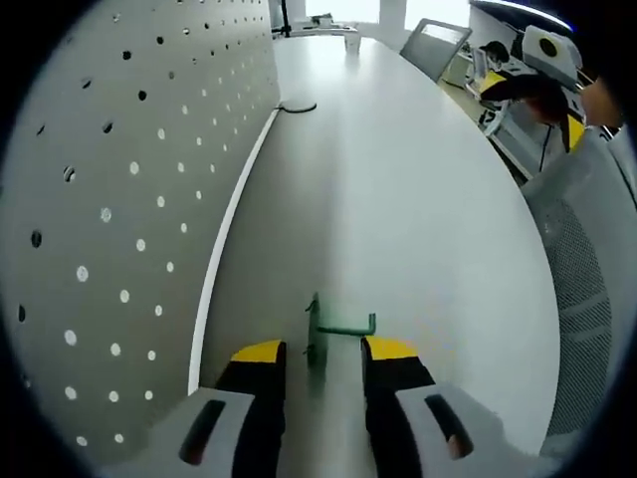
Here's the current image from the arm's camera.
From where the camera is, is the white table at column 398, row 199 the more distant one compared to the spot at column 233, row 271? yes
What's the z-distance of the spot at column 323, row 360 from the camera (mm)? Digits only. 117
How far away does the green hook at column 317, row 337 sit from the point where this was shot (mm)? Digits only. 125
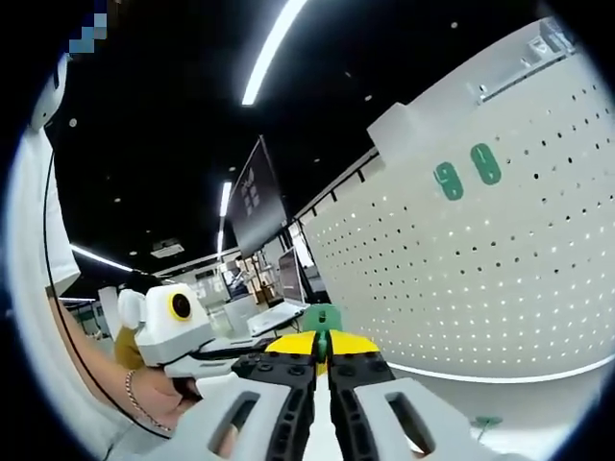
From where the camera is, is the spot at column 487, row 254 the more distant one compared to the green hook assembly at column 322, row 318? yes
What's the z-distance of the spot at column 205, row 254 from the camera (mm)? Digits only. 5056
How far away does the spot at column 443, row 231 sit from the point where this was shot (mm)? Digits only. 219
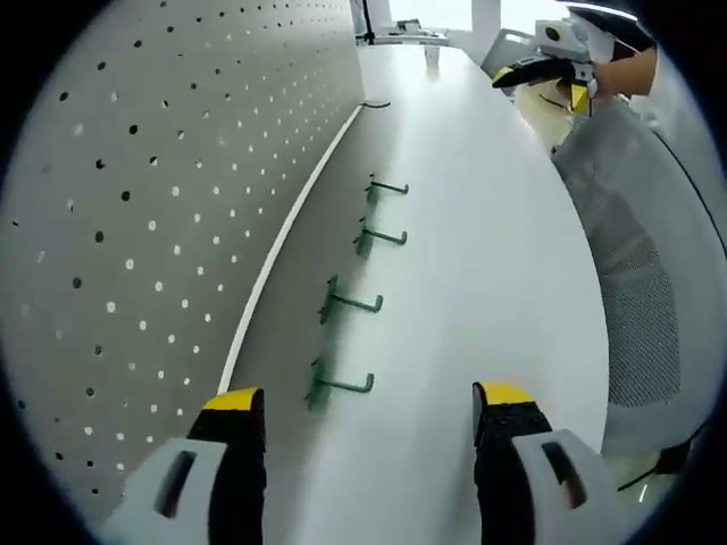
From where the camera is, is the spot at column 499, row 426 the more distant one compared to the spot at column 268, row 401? no
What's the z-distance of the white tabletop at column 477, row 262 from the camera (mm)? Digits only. 202
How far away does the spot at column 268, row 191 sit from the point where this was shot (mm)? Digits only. 200
